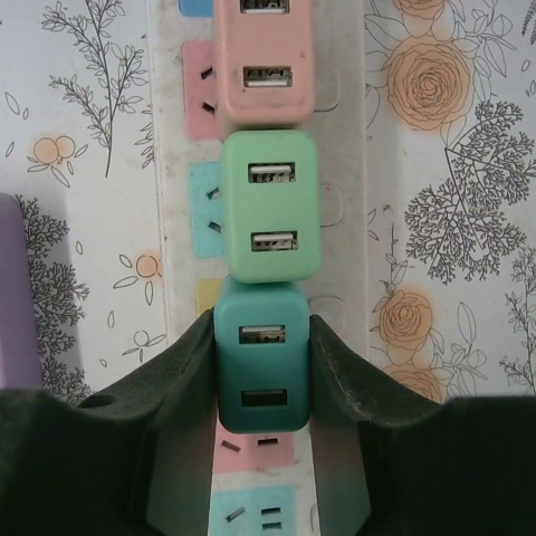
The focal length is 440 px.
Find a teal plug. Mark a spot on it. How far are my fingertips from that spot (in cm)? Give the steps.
Where the fingertips would meet: pixel (263, 322), depth ≈ 14.9 cm
Teal plug: pixel (260, 318), depth ≈ 11.8 cm
Forward = object depth - fingertip depth = 11.8 - 14.9 = -3.1 cm
Right of the fingertips ≈ -0.1 cm
Down from the fingertips ≈ -0.5 cm
Total distance = √(forward² + right² + down²) = √((-3.1)² + (-0.1)² + (-0.5)²) = 3.1 cm
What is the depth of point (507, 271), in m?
0.207
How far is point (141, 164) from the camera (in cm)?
18.3
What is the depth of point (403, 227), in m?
0.199
